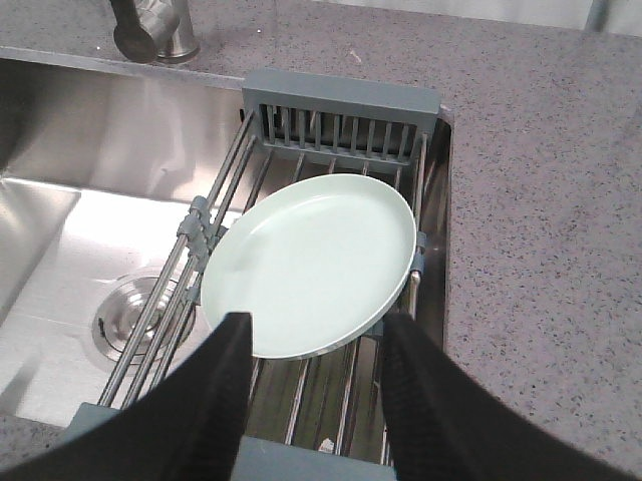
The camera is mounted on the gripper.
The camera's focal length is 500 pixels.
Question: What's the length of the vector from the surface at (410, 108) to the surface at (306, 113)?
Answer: 9.9 centimeters

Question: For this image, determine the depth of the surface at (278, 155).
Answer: 49.7 centimeters

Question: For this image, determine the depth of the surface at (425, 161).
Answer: 43.8 centimeters

